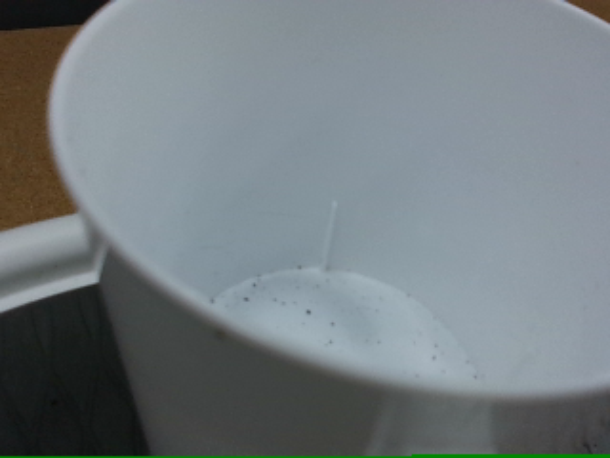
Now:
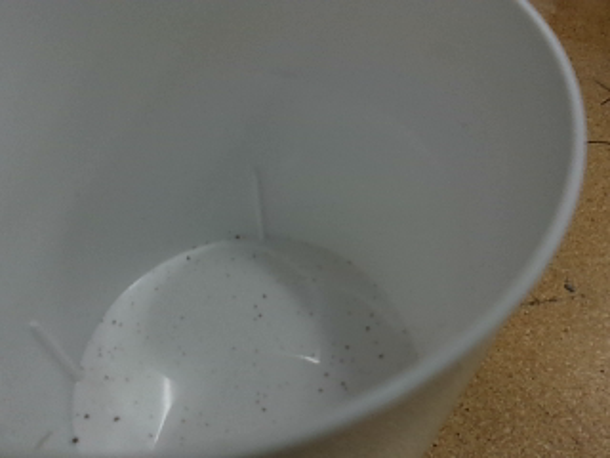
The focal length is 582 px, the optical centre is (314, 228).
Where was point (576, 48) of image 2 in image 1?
out of view
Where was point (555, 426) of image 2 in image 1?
out of view
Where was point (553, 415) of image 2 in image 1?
out of view
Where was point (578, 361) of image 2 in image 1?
out of view
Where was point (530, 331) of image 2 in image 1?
out of view
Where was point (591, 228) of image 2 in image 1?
out of view
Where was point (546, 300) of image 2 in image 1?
out of view
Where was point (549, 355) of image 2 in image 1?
out of view
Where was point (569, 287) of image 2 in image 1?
out of view
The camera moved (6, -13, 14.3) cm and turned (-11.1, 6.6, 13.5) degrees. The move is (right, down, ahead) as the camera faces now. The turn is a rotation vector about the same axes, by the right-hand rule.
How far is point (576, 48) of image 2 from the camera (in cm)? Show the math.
In image 1: out of view, so can't triangulate
Depth by eye ≈ 40.7 cm
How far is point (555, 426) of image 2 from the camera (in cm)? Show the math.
In image 1: out of view, so can't triangulate
Depth by eye ≈ 25.7 cm
